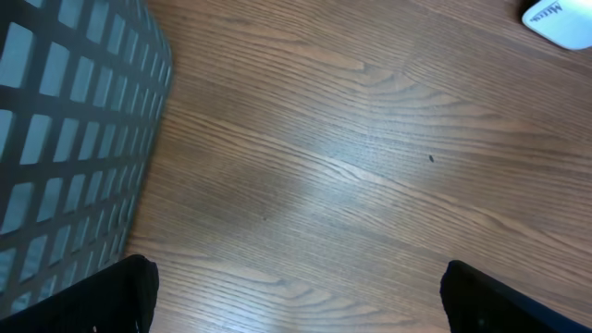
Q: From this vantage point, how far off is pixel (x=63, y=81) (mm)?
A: 164 mm
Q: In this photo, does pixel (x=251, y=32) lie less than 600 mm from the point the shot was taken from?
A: yes
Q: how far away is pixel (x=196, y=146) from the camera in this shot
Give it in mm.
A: 366 mm
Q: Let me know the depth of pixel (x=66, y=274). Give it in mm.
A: 228 mm
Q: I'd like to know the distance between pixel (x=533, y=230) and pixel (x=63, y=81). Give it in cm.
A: 51 cm
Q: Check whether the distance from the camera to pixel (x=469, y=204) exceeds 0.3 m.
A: yes
